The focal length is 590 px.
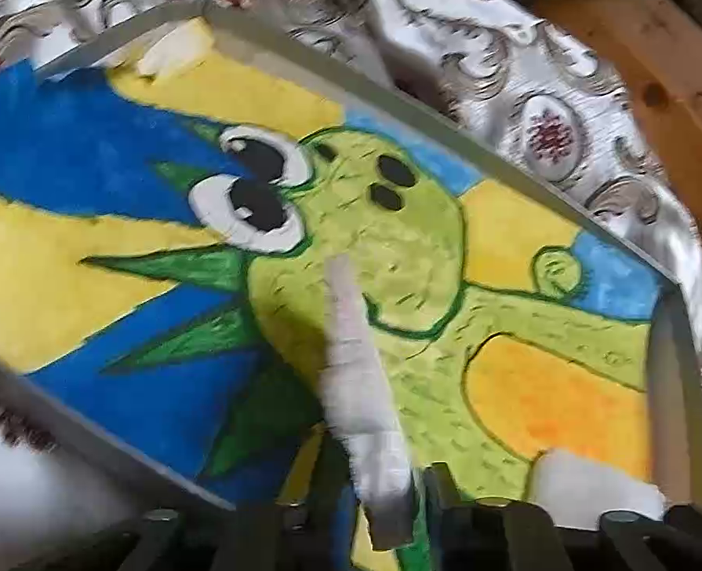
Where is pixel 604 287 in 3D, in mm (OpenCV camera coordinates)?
(151, -1, 330)

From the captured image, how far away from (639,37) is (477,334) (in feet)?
1.37

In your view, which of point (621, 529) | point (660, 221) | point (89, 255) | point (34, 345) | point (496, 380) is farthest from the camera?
point (660, 221)

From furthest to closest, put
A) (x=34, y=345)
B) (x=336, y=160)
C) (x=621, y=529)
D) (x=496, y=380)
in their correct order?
(x=336, y=160), (x=496, y=380), (x=34, y=345), (x=621, y=529)

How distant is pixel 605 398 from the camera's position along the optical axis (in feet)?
0.93

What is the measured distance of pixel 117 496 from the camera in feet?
0.52

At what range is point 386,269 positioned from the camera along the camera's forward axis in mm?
277

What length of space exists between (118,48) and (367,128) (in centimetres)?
14.7

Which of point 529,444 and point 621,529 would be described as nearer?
point 621,529

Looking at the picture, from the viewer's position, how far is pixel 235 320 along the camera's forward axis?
8.87 inches

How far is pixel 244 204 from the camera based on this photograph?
0.27 meters

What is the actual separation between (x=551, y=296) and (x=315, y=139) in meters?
0.15

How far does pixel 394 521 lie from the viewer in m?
0.12

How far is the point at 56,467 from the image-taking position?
0.515ft

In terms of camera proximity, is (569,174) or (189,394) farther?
(569,174)

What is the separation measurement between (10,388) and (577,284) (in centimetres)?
29.2

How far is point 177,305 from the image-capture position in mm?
218

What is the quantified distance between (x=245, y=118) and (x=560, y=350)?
207 mm

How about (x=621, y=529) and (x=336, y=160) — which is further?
(x=336, y=160)

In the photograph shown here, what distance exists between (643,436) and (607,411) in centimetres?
2.7

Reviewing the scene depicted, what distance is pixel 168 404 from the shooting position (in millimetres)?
191

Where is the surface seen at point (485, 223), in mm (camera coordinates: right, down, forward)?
(75, -35, 320)

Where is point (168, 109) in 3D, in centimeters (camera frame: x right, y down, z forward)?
(-9.5, -9.2, 28.6)
